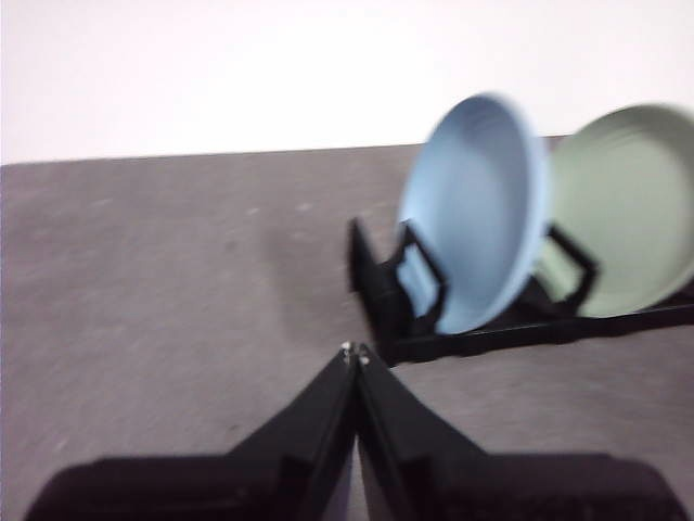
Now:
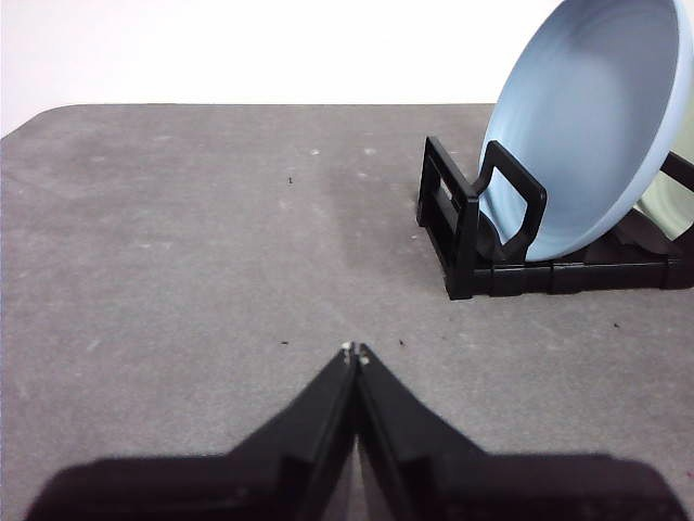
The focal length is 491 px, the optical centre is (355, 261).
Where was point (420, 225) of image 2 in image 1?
[351, 291]
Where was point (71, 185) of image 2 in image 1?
[16, 265]
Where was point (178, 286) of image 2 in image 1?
[132, 375]
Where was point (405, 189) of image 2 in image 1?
[336, 250]
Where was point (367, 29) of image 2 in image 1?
[296, 84]
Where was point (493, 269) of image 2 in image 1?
[413, 340]
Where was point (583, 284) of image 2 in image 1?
[488, 345]
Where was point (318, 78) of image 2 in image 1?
[252, 129]
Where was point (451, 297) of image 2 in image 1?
hidden
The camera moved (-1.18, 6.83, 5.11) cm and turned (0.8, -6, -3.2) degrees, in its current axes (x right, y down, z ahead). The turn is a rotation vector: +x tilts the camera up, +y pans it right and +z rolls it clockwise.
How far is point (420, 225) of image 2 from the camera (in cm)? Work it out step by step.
Same point in image 1: (351, 291)
Lens distortion: small
With the camera's turn undone = (351, 291) rotated by (-0.8, 6, 3.2) degrees = (401, 299)
Disparity in y = 299 − 225 = 74 px
Pixels from centre = 299 − 261 = 38 px
Depth = (focal length × move down − pixels from centre × move ahead) / disparity = (491 × 6.83 − 38 × 5.11) / 74 = (3353.53 − 194.18) / 74 = 3159.35 / 74 = 42.7 cm
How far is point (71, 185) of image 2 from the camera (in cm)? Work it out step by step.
Same point in image 1: (16, 265)
Lens distortion: small
With the camera's turn undone = (16, 265) rotated by (-0.8, 6, 3.2) degrees = (87, 255)
Disparity in y = 255 − 185 = 70 px
Pixels from centre = 255 − 261 = -6 px
Depth = (focal length × move down − pixels from centre × move ahead) / disparity = (491 × 6.83 − (-6) × 5.11) / 70 = (3353.53 − (-30.66)) / 70 = 3384.19 / 70 = 48.3 cm
